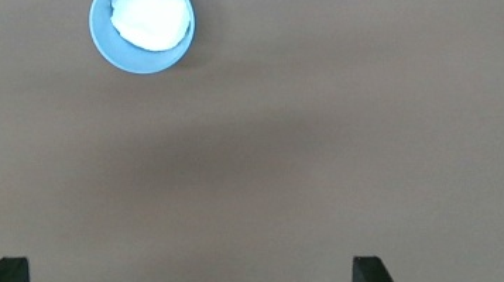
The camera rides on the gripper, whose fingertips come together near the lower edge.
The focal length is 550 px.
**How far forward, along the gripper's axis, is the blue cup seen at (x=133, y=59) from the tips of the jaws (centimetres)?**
34.3 cm

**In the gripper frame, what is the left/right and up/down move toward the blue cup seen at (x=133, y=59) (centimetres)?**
left: 7.7 cm, up: 3.5 cm

